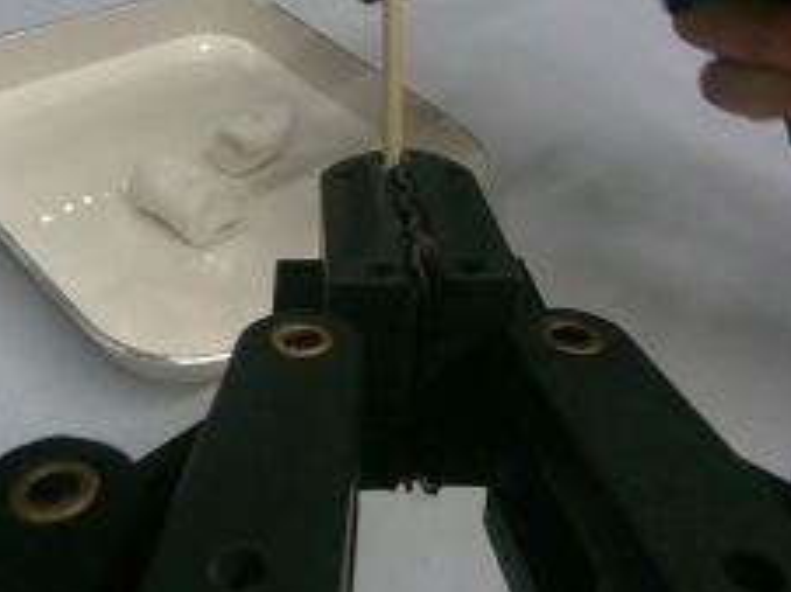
Would you say the tray located at (x=43, y=106) or the white marshmallow located at (x=176, y=190) is farther from the camera?
=> tray
how long is the thing, the white marshmallow located at (x=176, y=190)
Answer in meters. Just the number.
=> 0.031
how wide the white marshmallow located at (x=176, y=190) is, in meters? Just the number.
=> 0.020
